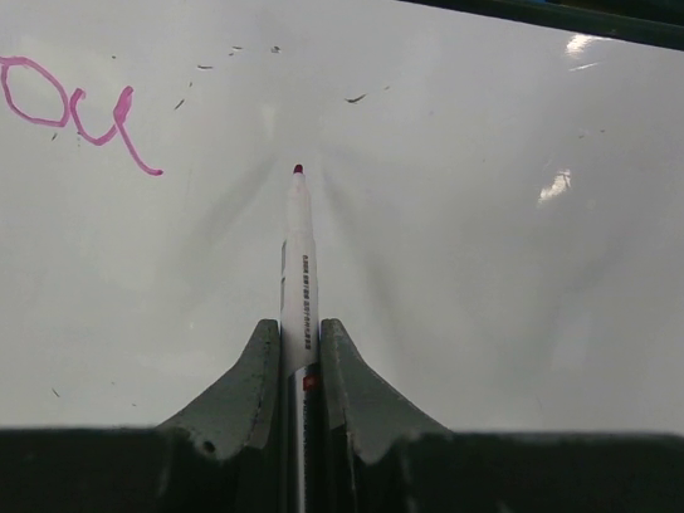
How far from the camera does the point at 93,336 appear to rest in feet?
0.907

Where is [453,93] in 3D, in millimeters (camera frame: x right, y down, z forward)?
(38, -56, 191)

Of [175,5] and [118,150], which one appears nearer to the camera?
[175,5]

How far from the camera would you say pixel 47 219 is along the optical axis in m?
0.241

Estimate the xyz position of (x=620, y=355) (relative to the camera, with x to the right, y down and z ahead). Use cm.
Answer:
(11.9, 4.3, 23.9)

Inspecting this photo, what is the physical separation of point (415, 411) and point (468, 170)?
137 millimetres

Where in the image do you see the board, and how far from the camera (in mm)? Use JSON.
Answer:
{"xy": [533, 254], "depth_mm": 219}

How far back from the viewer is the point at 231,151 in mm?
213

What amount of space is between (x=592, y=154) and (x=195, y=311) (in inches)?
7.13

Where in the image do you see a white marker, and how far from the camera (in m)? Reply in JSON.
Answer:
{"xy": [297, 260], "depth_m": 0.144}

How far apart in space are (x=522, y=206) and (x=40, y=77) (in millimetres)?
192

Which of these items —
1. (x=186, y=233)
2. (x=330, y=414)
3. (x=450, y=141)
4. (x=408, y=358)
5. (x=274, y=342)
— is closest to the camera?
(x=330, y=414)

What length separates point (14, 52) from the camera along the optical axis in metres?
0.202

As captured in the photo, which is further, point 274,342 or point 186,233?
point 186,233

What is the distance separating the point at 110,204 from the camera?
0.762 feet

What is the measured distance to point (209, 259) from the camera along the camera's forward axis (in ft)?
0.791

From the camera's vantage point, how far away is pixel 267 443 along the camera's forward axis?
78 millimetres

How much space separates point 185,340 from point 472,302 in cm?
14.0

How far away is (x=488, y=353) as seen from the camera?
0.814 ft
